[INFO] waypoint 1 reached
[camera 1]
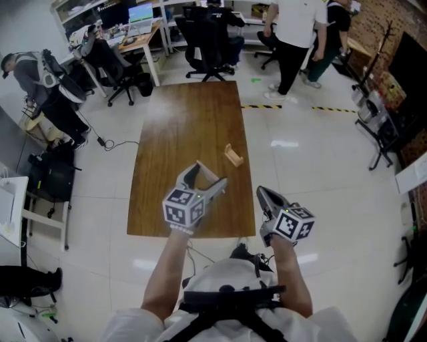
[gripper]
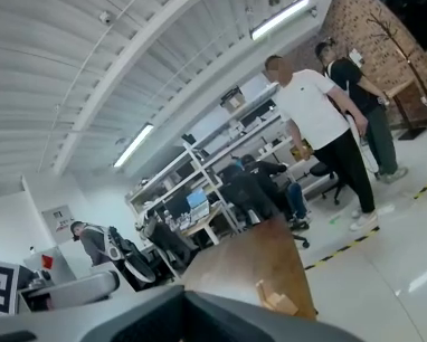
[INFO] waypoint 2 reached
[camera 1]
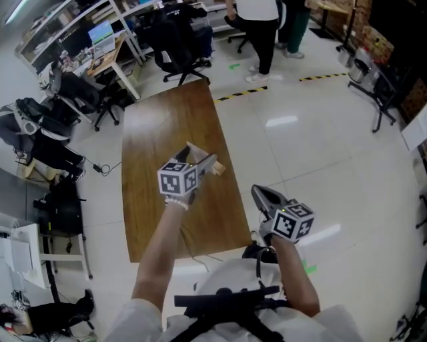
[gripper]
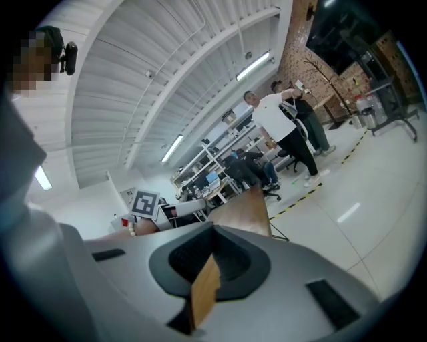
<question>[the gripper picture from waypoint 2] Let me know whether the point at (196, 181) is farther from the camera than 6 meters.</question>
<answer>nope</answer>
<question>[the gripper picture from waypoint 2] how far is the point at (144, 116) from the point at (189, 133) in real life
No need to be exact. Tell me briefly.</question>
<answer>Roughly 1.7 meters in a straight line.</answer>
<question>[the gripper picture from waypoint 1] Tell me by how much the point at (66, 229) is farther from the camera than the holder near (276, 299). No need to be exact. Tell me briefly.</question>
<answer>By about 1.6 meters.</answer>
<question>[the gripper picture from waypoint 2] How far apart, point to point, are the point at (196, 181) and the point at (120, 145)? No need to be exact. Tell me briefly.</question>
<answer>Around 2.2 meters.</answer>
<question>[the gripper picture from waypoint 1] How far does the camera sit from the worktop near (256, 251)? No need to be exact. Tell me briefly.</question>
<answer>The camera is 0.7 meters from the worktop near (256, 251).</answer>
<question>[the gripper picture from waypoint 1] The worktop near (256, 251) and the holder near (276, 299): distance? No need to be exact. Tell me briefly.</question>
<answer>Approximately 0.4 meters.</answer>
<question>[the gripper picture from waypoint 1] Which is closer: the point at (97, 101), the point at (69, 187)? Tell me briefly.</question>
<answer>It looks like the point at (97, 101) is nearer.</answer>
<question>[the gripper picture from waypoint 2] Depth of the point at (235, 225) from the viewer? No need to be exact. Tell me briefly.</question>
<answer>That's 0.5 meters.</answer>
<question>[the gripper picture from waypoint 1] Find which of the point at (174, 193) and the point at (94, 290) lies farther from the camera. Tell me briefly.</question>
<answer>That's the point at (174, 193).</answer>
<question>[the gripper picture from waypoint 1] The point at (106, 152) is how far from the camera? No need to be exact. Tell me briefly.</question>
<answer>The depth is 3.2 meters.</answer>
